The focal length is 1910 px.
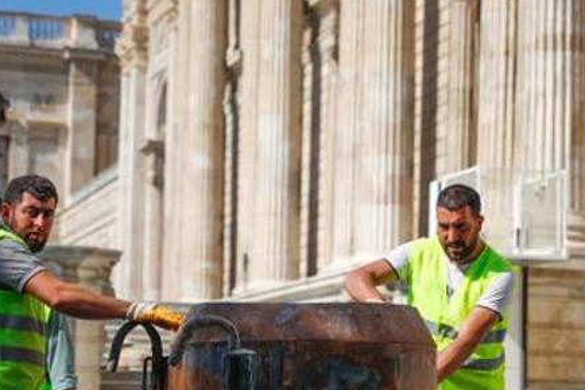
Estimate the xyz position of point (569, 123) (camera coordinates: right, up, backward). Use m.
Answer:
(3.37, 0.87, -23.15)

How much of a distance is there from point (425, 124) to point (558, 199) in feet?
31.5

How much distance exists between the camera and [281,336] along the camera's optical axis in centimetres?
651

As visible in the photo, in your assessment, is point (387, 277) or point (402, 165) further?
point (402, 165)

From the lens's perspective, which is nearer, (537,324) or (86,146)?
(537,324)

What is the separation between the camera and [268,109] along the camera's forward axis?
36047mm

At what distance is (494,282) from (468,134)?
22025 millimetres

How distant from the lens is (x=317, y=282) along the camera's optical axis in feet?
96.8

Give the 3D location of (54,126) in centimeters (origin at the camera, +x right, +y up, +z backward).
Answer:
(-898, 259, -7268)

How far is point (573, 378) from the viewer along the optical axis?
2226 cm

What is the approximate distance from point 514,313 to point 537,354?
0.73 metres

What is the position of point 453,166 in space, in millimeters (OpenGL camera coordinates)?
(2504, 441, -29660)

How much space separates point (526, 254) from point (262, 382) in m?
15.4

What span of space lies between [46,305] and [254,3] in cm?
2999

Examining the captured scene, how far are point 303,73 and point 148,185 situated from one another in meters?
11.6

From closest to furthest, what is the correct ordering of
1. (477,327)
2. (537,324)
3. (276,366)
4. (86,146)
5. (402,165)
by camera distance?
(276,366), (477,327), (537,324), (402,165), (86,146)

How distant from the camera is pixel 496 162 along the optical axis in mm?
24368

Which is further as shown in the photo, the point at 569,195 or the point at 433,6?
the point at 433,6

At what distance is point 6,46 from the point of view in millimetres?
73352

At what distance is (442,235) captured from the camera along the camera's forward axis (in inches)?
312

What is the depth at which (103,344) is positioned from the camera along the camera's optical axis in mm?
22443

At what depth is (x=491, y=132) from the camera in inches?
975

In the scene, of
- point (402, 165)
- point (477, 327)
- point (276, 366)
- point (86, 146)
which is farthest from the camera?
point (86, 146)
